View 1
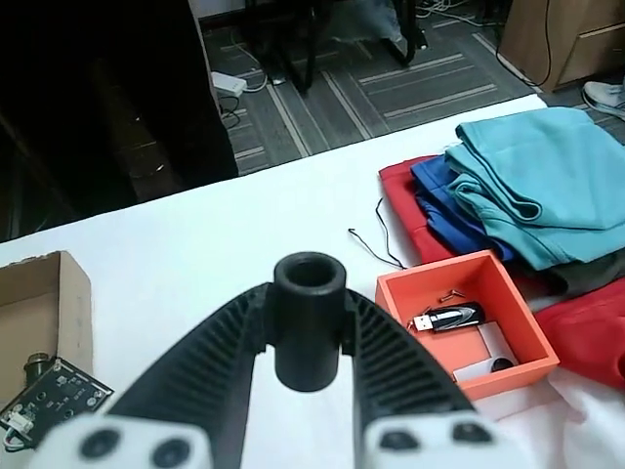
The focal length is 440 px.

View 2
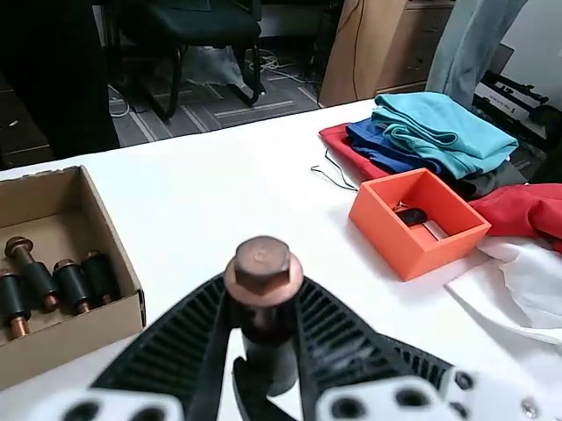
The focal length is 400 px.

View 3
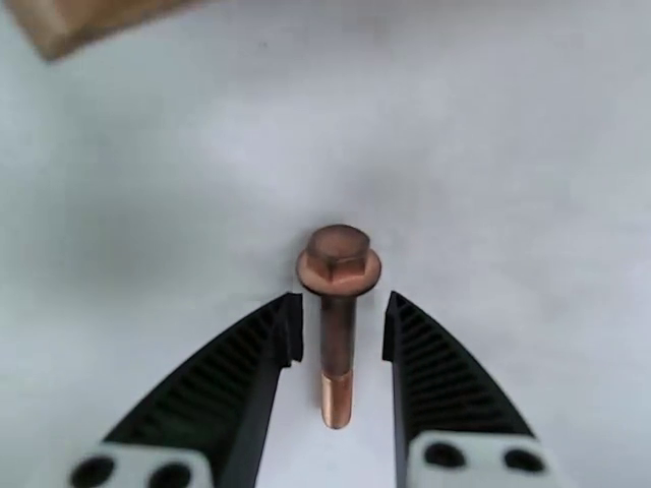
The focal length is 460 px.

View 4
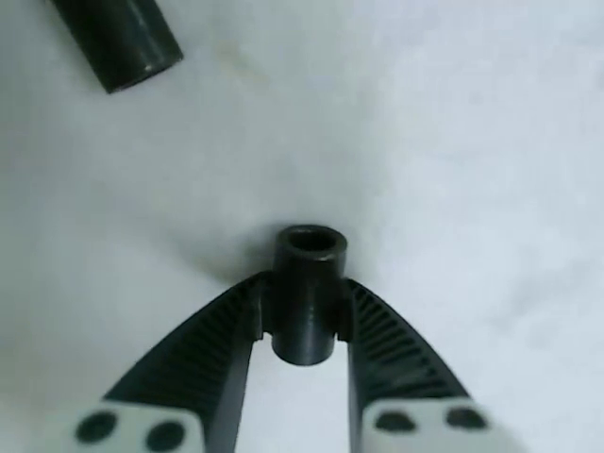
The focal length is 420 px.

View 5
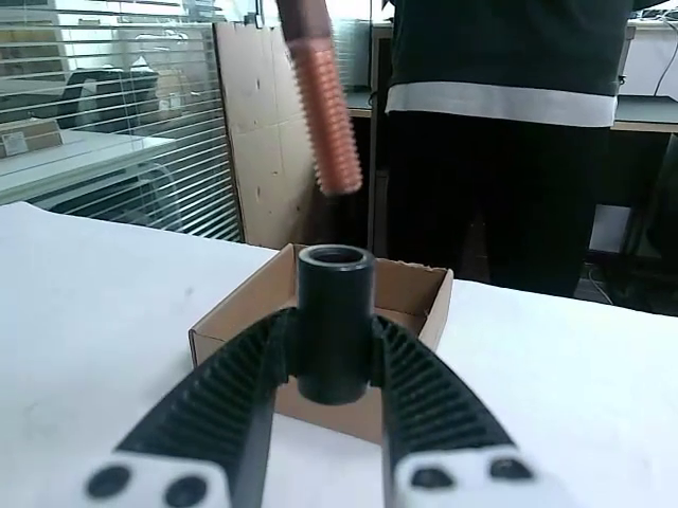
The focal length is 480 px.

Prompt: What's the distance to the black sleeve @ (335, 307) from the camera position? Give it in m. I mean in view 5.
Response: That's 0.13 metres.

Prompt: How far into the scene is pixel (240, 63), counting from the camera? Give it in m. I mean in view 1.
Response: Its depth is about 1.71 metres.

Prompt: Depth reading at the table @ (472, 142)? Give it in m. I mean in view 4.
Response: Close to 0.13 metres.

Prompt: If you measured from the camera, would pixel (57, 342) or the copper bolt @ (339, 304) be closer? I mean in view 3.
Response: The copper bolt @ (339, 304), by the look of it.

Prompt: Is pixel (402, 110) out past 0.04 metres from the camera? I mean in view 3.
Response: yes

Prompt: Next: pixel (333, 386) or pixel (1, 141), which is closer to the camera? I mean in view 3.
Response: I'd say pixel (1, 141).

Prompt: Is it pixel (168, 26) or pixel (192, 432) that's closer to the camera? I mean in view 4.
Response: Pretty sure it's pixel (192, 432).

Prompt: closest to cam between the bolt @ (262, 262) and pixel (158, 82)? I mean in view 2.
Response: The bolt @ (262, 262) is closer.

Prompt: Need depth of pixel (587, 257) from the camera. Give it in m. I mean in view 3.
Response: About 0.13 metres.

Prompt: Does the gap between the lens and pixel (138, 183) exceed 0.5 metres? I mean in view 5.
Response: yes

